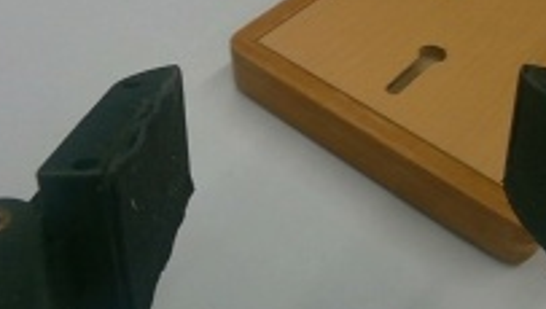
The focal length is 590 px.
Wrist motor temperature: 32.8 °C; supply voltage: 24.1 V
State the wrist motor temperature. 32.8 °C
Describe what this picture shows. Two dark gripper fingers are seen near a wooden board with a keyhole-shaped slot, which rests on a plain pale surface.
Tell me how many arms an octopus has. An octopus has eight arms.
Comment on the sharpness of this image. Slightly soft and grainy
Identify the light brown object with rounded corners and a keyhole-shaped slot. A wooden board
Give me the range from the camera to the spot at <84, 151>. It's about 82 millimeters away.
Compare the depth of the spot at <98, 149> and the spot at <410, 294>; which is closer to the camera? The spot at <98, 149>, by the look of it.
